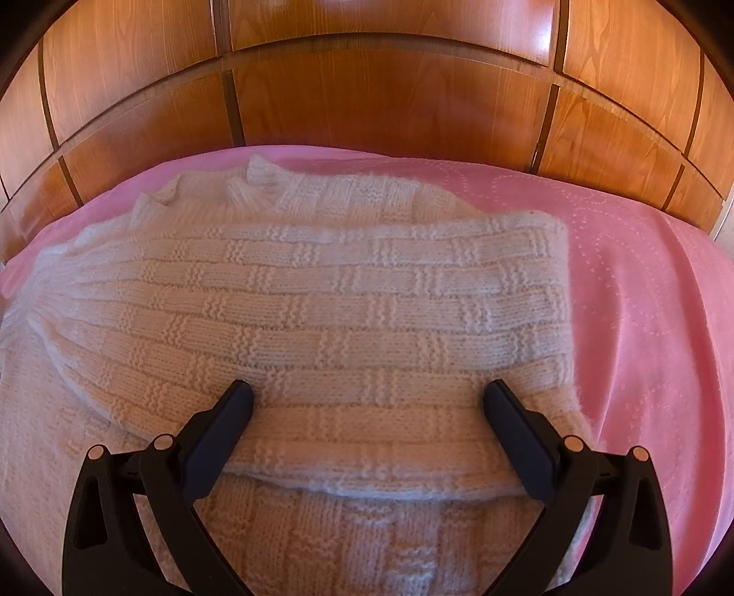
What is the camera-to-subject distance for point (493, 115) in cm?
25.3

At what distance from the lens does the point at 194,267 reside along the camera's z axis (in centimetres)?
12.5

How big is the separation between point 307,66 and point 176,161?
0.656ft

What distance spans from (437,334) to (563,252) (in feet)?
0.270

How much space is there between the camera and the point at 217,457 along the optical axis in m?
0.067

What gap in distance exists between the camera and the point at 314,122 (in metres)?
0.274

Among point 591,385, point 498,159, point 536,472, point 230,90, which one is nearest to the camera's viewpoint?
point 536,472

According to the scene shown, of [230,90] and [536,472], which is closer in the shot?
[536,472]

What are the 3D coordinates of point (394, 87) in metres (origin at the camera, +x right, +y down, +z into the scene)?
(0.034, -0.236, 0.240)

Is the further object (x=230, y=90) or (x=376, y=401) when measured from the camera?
(x=230, y=90)

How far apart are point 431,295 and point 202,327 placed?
10.0cm

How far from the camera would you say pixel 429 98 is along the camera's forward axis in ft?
0.813

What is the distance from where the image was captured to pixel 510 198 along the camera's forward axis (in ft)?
0.693

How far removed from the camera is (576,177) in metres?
0.290

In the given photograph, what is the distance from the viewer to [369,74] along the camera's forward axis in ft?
0.751

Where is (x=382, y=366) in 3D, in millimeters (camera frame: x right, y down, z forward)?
(7, 23, 100)

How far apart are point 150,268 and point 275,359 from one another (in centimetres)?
9.9

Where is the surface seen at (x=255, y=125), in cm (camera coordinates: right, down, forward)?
(-13.1, -21.4, 27.1)

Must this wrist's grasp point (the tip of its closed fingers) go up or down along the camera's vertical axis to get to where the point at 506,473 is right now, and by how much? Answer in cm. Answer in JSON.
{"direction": "down", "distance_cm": 2.2}

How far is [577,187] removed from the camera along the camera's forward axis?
24.4cm

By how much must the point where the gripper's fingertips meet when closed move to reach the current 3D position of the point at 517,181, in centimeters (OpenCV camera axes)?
(15.3, -15.8, 10.3)

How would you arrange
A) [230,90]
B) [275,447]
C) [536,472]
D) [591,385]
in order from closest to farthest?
[536,472] → [275,447] → [591,385] → [230,90]

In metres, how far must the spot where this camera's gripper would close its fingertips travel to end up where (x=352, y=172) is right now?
0.193

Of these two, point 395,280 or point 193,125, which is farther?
point 193,125

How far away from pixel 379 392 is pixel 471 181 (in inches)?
8.55

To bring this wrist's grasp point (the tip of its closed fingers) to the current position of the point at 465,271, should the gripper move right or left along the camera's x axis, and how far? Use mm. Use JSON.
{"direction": "right", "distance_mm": 44}

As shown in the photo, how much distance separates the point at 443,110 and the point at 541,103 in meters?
0.132
